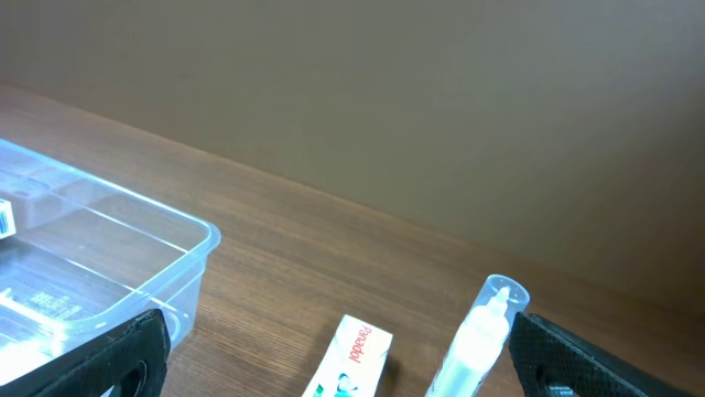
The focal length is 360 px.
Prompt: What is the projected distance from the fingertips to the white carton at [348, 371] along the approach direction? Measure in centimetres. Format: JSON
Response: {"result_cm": 13.1}

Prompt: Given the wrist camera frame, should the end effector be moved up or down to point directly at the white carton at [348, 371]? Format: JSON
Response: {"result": "down"}

